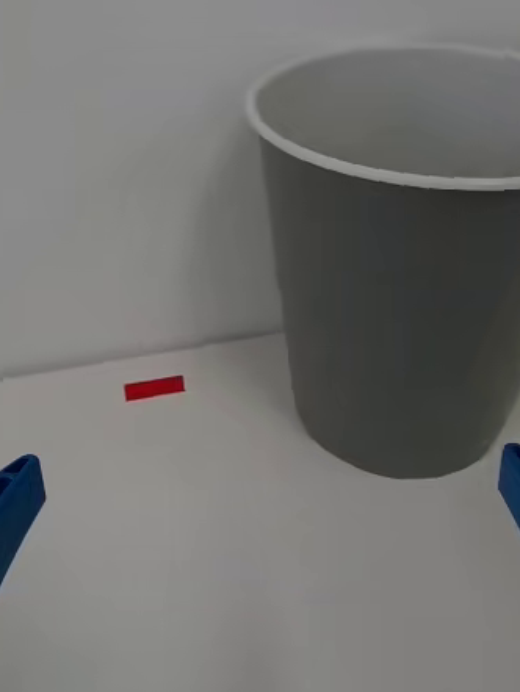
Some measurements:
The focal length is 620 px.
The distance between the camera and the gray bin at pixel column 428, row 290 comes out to 0.296 m.
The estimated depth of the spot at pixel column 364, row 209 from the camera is 0.271 m.
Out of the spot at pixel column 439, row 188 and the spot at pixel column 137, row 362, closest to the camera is the spot at pixel column 439, row 188.
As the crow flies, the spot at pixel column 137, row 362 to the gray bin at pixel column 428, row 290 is 0.286 m.
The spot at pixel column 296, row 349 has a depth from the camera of 0.398 m.
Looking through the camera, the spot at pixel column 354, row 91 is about 0.403 m away.
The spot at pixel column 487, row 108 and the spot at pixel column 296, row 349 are 0.207 m apart.
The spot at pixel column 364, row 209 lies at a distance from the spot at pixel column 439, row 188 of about 0.036 m.
